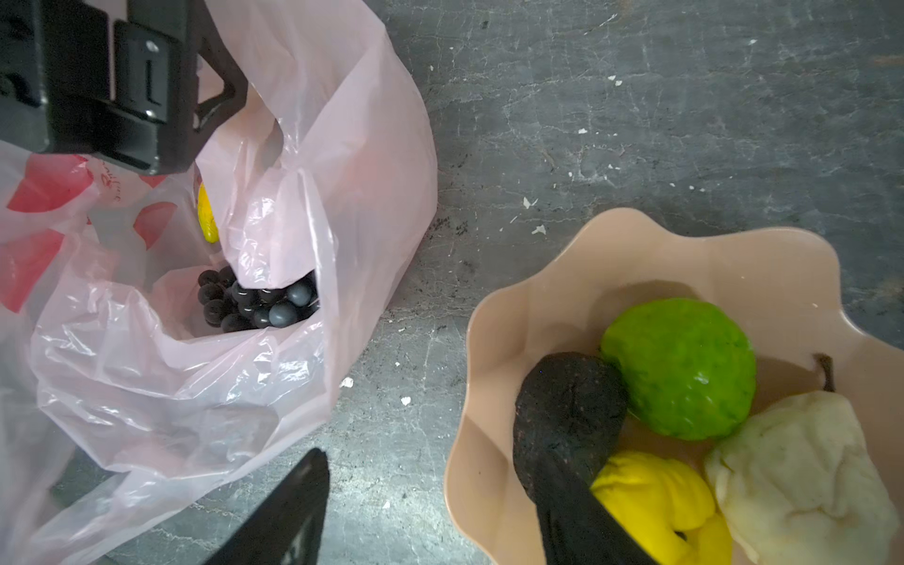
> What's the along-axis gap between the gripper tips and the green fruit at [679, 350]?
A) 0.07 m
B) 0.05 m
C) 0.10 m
A
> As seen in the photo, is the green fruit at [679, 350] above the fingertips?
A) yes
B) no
A
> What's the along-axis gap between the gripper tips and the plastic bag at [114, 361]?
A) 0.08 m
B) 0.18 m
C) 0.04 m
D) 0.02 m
A
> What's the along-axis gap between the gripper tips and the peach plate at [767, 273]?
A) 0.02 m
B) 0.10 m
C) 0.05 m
B
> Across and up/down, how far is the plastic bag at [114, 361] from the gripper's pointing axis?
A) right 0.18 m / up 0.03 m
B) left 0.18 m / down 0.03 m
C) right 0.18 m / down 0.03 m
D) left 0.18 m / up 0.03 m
B
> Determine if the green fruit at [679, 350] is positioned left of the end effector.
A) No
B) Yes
A
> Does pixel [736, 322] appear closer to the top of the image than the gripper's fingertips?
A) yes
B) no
A
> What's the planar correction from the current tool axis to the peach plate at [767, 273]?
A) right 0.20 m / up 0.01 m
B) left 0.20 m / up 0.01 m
A
